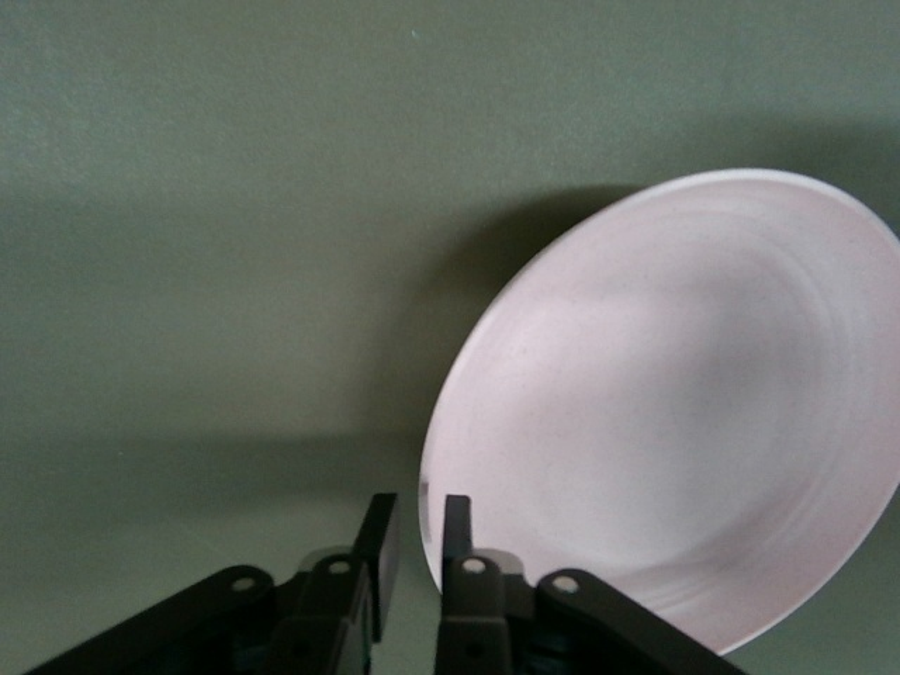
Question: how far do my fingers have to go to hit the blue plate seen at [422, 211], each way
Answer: I can't find the blue plate in this picture.

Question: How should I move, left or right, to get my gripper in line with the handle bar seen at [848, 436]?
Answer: I can't find the handle bar in this picture.

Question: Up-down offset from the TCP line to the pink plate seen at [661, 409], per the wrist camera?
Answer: The pink plate seen at [661, 409] is 34 mm up.

